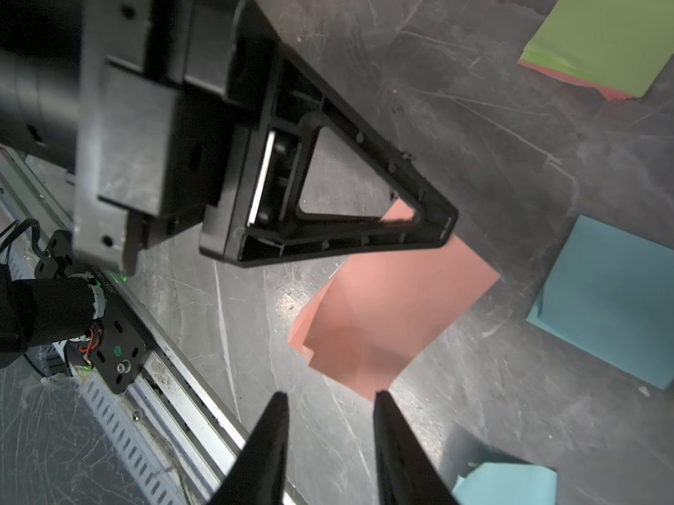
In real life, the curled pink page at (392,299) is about 7.9 cm long.
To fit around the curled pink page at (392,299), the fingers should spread 5.1 cm.
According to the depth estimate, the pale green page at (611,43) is 18.3 cm from the camera.
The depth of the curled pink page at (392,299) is 11.8 cm.
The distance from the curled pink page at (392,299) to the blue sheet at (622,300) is 17.5 cm.
